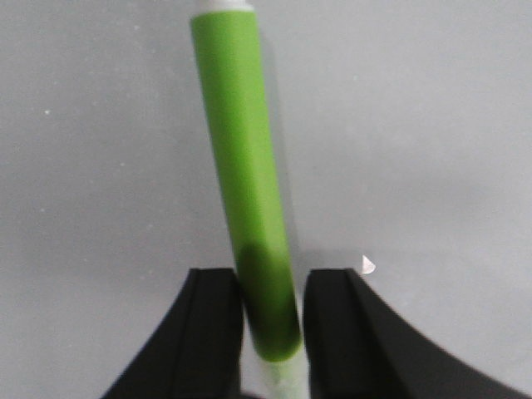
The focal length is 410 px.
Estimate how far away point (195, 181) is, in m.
0.129
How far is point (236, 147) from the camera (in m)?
0.093
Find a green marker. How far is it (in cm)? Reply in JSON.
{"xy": [224, 24], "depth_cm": 8.5}
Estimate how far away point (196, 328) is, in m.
0.087
